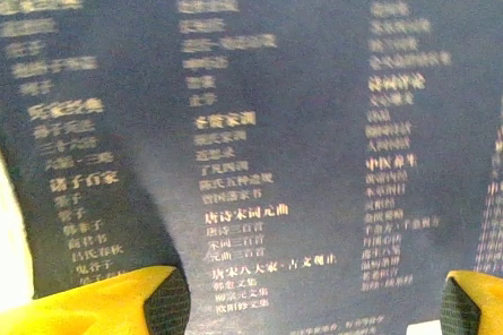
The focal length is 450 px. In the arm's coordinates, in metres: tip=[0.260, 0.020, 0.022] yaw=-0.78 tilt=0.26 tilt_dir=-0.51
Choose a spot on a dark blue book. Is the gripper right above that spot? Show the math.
Dark blue book: at (315, 79)
Where the gripper would land: (300, 260)
Error right in the picture ~ 0.004 m
Error up in the picture ~ 0.042 m
Picture right, in the arm's axes = (cos(yaw), sin(yaw)) = (cos(-0.78), sin(-0.78)) = (0.711, -0.703)
Picture up, in the arm's axes = (-sin(yaw), cos(yaw)) = (0.703, 0.711)
Move = error right * picture right + error up * picture up = 0.004 * (0.711, -0.703) + 0.042 * (0.703, 0.711) = (0.032, 0.027) m
Goal = tip + move = (0.260, 0.020) + (0.032, 0.027) = (0.292, 0.047) m
Distance to move = sqrt(0.032**2 + 0.027**2) = 0.042 m
Lined up (within 0.02 m)? 0.042 >= 0.02, so no
